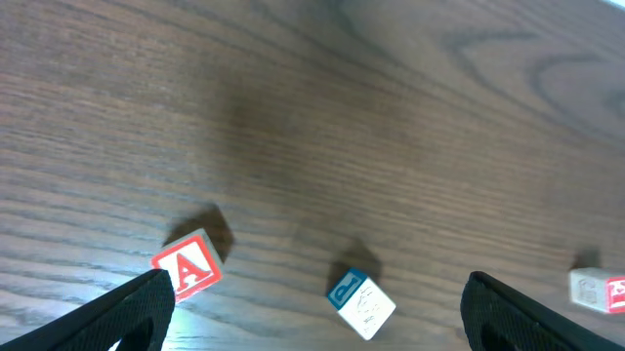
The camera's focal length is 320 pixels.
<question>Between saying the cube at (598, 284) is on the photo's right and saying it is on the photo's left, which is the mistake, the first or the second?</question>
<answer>The second</answer>
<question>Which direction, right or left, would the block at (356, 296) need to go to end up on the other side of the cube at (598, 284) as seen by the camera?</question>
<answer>Right</answer>
